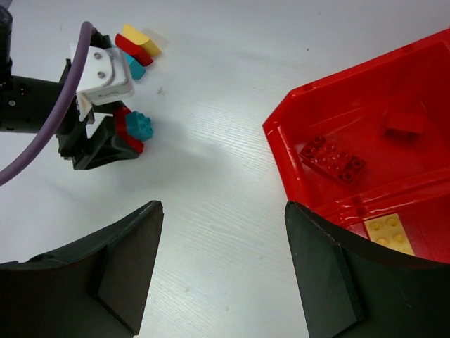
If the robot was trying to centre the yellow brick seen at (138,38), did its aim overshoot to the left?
No
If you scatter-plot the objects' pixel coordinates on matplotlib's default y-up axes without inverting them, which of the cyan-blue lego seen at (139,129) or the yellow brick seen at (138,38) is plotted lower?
The yellow brick
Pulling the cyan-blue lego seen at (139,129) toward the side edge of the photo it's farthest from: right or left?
Right
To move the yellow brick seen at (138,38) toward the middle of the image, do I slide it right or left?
Right
